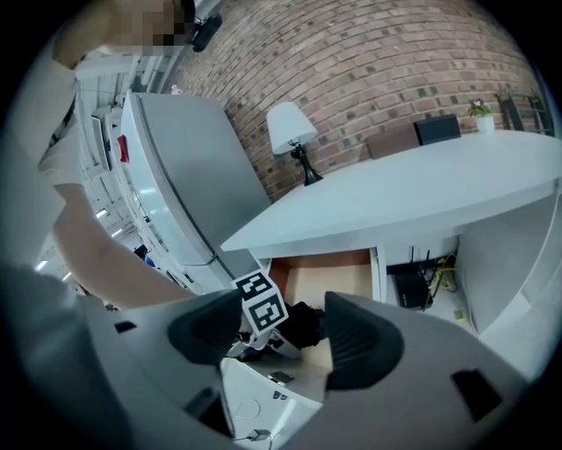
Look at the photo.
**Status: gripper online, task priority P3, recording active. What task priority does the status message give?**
Priority P3

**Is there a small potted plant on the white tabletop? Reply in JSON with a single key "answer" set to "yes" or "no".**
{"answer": "yes"}

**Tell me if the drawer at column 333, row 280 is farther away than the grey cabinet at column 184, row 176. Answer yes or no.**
no

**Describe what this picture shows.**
A fisheye view from a gripper shows an open drawer under a white tabletop, with a lamp, a brick-patterned wall and a person's arm nearby.

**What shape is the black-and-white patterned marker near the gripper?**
The marker is square.

